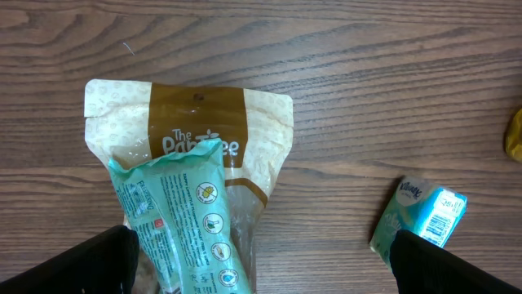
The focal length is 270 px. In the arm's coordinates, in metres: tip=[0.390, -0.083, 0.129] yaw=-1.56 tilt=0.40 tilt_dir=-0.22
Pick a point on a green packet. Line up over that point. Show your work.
Green packet: at (171, 193)
Where the gripper would land: (247, 183)
Error right in the image ≈ -0.047 m
Error up in the image ≈ 0.002 m
Image right, in the arm's axes = (cos(yaw), sin(yaw)) = (cos(-1.56), sin(-1.56)) = (0.011, -1.000)
Image up, in the arm's axes = (-sin(yaw), cos(yaw)) = (1.000, 0.011)
Move = error right × image right + error up × image up = -0.047 × (0.011, -1.000) + 0.002 × (1.000, 0.011) = (0.001, 0.047) m
Goal = tip + move = (0.390, -0.083) + (0.001, 0.047) = (0.391, -0.036) m
Distance to move = √(0.001² + 0.047²) = 0.047 m
Already lined up (within 0.02 m)? 0.047 ≥ 0.02, so no
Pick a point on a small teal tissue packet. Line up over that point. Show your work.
Small teal tissue packet: at (425, 211)
Where the gripper would land: (247, 183)
Error right in the image ≈ 0.131 m
Error up in the image ≈ -0.019 m
Image right, in the arm's axes = (cos(yaw), sin(yaw)) = (cos(-1.56), sin(-1.56)) = (0.011, -1.000)
Image up, in the arm's axes = (-sin(yaw), cos(yaw)) = (1.000, 0.011)
Move = error right × image right + error up × image up = 0.131 × (0.011, -1.000) + (-0.019) × (1.000, 0.011) = (-0.018, -0.131) m
Goal = tip + move = (0.390, -0.083) + (-0.018, -0.131) = (0.372, -0.214) m
Distance to move = √((-0.018)² + (-0.131)²) = 0.132 m
Already lined up (within 0.02 m)? 0.132 ≥ 0.02, so no
